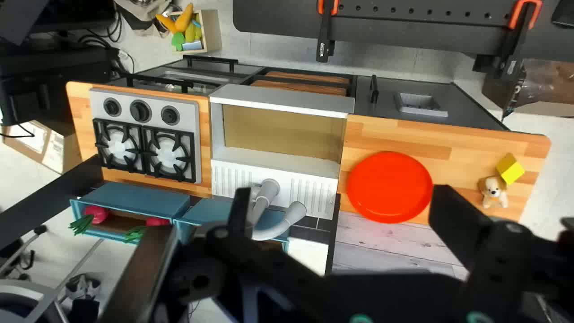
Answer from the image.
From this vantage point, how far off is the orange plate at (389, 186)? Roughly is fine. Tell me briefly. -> The depth of the orange plate at (389, 186) is 767 millimetres.
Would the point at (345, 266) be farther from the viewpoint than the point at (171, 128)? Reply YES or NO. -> NO
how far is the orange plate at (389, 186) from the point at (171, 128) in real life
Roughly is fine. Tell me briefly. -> From the point at (171, 128) to the orange plate at (389, 186) it is 567 millimetres.
